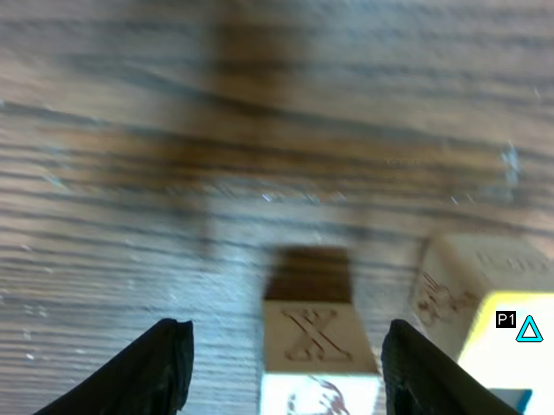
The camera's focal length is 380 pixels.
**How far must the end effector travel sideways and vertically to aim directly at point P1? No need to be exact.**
Translate 6 cm to the right and 0 cm up.

